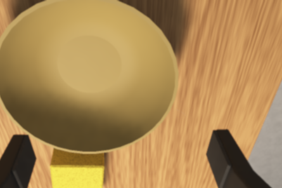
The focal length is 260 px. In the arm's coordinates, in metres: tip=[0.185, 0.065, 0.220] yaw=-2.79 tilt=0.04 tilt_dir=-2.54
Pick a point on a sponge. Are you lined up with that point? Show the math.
Sponge: pixel (77, 180)
Spot straight below the gripper: (110, 29)
Offset right in the image: about -0.051 m
Offset up in the image: about -0.184 m
Image right, in the arm's axes = (cos(yaw), sin(yaw)) = (cos(-2.79), sin(-2.79)) = (-0.939, -0.344)
Image up, in the arm's axes = (-sin(yaw), cos(yaw)) = (0.344, -0.939)
Move = offset right * image right + offset up * image up = -0.051 * (-0.939, -0.344) + (-0.184) * (0.344, -0.939) = (-0.015, 0.190) m
Target = tip + move = (0.185, 0.065) + (-0.015, 0.190) = (0.170, 0.255) m
Length of the move = sqrt((-0.015)^2 + 0.190^2) = 0.191 m
Lined up (within 0.02 m)? 0.191 >= 0.02, so no
